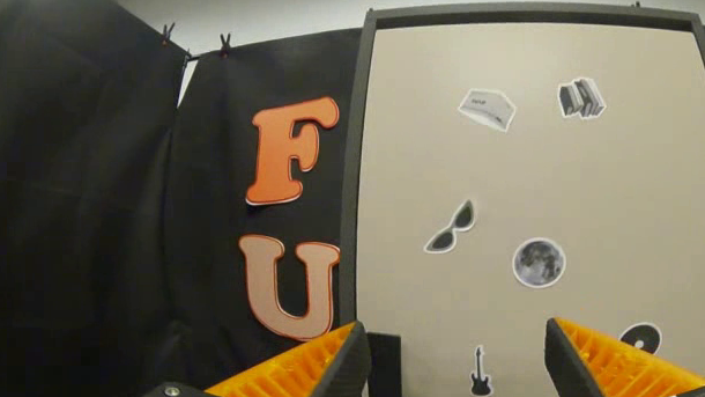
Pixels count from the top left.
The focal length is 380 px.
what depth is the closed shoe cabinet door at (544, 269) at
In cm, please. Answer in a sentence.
The estimated depth of the closed shoe cabinet door at (544, 269) from the camera is 26.9cm.
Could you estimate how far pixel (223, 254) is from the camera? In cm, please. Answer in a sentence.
Seen from the camera, pixel (223, 254) lies at a depth of 100.6cm.
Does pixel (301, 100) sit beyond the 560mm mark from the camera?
yes
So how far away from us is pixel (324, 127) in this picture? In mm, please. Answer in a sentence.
Measured from the camera, pixel (324, 127) is 936mm away.
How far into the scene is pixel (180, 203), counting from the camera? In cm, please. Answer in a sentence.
From the viewpoint of this photo, pixel (180, 203) is 105.4cm away.
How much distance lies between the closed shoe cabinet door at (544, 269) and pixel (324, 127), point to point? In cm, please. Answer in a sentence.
The closed shoe cabinet door at (544, 269) and pixel (324, 127) are 75.3cm apart.
